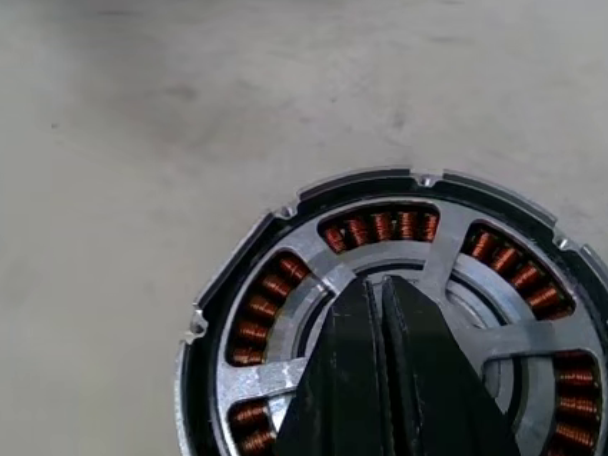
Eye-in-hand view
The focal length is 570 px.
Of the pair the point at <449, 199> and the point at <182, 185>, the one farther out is the point at <182, 185>.
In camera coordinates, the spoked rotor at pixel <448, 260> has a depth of 104mm.
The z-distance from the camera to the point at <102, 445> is 117mm.
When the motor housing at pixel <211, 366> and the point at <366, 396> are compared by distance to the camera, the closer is the point at <366, 396>.
